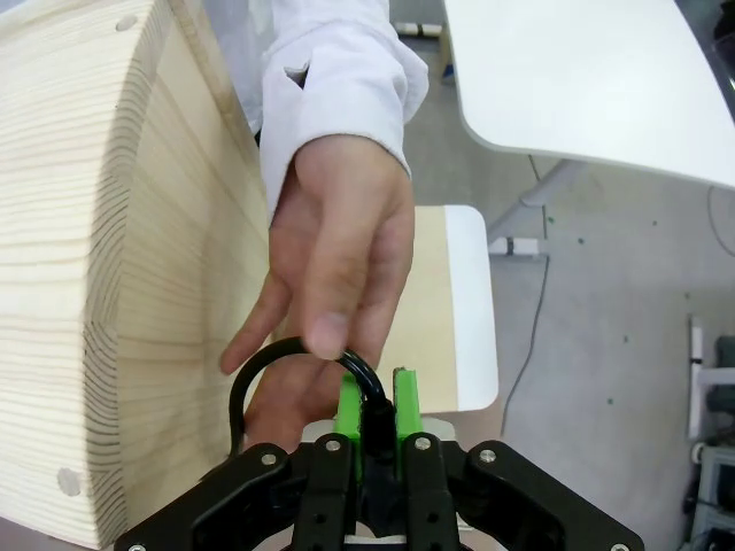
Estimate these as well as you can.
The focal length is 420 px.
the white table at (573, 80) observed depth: 20.2 inches
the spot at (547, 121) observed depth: 19.5 inches
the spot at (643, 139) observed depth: 19.8 inches
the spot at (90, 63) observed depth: 3.7 inches
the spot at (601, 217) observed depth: 56.1 inches
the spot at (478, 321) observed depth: 14.8 inches
